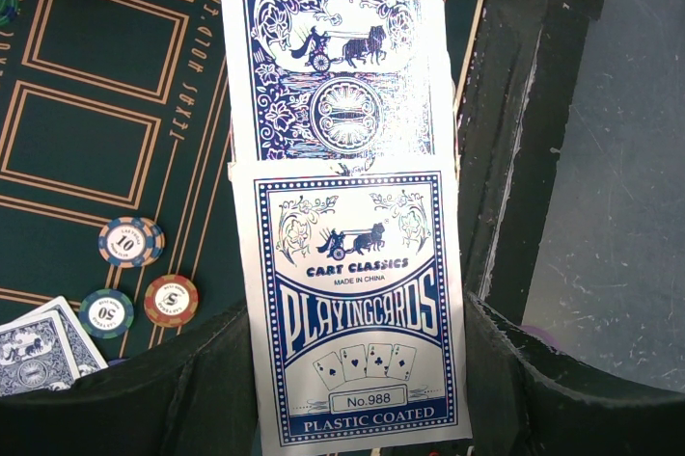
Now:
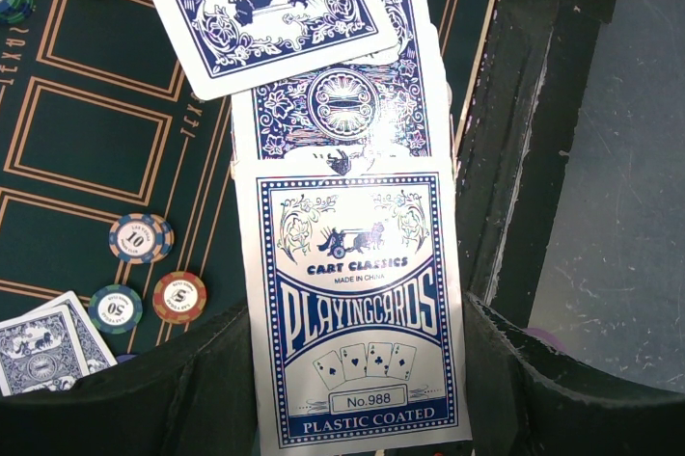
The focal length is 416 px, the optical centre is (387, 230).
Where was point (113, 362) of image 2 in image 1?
[105, 366]
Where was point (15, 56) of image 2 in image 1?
[0, 60]
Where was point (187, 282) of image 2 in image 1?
[179, 286]
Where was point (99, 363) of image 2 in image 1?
[91, 369]
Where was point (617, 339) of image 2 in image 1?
[611, 335]
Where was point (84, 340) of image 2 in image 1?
[75, 346]
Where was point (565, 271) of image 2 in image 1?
[558, 268]
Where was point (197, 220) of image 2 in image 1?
[187, 224]
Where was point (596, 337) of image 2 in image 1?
[590, 334]
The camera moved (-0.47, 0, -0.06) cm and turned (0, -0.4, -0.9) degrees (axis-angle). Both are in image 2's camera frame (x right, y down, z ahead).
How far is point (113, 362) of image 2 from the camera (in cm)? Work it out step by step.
In image 1: (105, 366)
Lens distortion: small
Corrected for the turn = (105, 366) rotated by (0, 0.4, 0.9) degrees = (107, 361)
Shift in x = 107 - 113 = -6 px, too small to triangulate
Estimated depth ≈ 33.5 cm
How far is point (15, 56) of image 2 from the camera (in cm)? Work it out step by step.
In image 1: (0, 60)
Lens distortion: small
Corrected for the turn = (0, 60) rotated by (0, 0.4, 0.9) degrees = (8, 55)
Shift in x = 8 - 15 = -7 px, too small to triangulate
Estimated depth ≈ 32.5 cm
